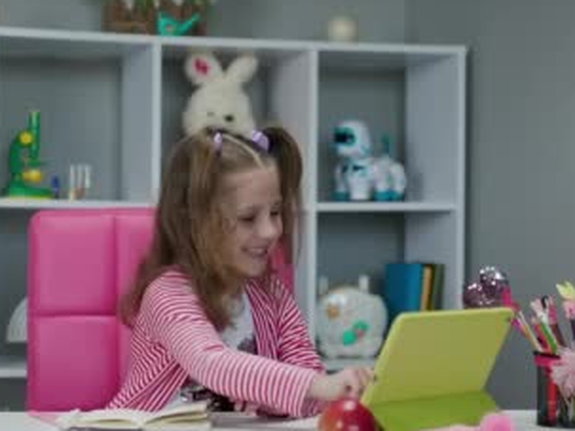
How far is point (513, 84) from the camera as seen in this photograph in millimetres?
3460

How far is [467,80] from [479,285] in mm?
1920

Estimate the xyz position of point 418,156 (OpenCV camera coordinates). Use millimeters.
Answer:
(373, -168, 3887)

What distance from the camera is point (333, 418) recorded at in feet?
5.06

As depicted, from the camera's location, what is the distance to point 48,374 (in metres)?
2.18

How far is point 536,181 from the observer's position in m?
3.32

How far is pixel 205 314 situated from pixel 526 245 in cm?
152

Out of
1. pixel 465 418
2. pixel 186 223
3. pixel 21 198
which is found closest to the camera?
pixel 465 418

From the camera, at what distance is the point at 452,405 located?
173 cm

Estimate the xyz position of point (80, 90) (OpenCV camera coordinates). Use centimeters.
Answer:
(-58, -35, 376)

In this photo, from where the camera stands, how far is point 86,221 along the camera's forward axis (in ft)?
7.23

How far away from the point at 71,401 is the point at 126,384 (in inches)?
5.6

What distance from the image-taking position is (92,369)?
220cm

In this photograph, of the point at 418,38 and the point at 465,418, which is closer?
the point at 465,418

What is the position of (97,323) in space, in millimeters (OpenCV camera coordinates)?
(-310, 177, 2196)

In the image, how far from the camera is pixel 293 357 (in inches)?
85.6

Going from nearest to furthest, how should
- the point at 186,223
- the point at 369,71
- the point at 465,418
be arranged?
the point at 465,418 → the point at 186,223 → the point at 369,71

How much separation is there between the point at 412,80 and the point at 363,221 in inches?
17.2

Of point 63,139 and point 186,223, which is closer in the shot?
point 186,223

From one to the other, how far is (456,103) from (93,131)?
1004 millimetres

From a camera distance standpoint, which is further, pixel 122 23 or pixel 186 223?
pixel 122 23

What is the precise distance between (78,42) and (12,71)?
0.32 metres

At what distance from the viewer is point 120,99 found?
3.80 metres
